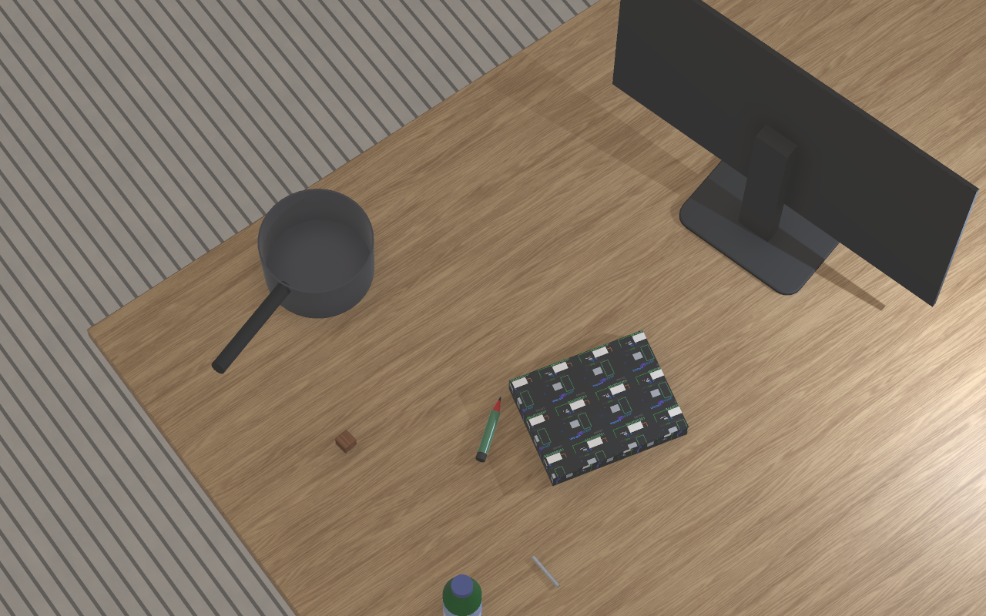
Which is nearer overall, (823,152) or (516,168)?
(823,152)

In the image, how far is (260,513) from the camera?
3.745 metres

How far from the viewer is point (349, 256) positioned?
12.832 ft

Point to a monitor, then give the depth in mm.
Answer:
(787, 155), 3675 mm

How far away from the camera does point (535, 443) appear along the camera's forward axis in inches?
148.48

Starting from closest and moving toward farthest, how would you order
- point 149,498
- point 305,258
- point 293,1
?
point 305,258
point 149,498
point 293,1

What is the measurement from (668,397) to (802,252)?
12.72 inches

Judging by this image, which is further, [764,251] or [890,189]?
[764,251]

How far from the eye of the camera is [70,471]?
4622 millimetres

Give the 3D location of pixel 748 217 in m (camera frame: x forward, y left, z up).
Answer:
(3.899, -0.380, 0.135)

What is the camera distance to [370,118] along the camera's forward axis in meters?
4.920

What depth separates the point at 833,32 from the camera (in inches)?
160.72

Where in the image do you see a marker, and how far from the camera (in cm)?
(488, 433), 378.3 cm

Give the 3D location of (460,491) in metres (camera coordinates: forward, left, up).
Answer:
(3.761, 0.047, -0.264)

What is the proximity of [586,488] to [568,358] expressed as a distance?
0.638ft

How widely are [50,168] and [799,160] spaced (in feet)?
5.612

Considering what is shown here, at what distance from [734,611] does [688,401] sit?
1.067 ft

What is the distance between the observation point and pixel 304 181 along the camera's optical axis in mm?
4865

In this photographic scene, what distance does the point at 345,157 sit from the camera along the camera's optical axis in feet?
16.030
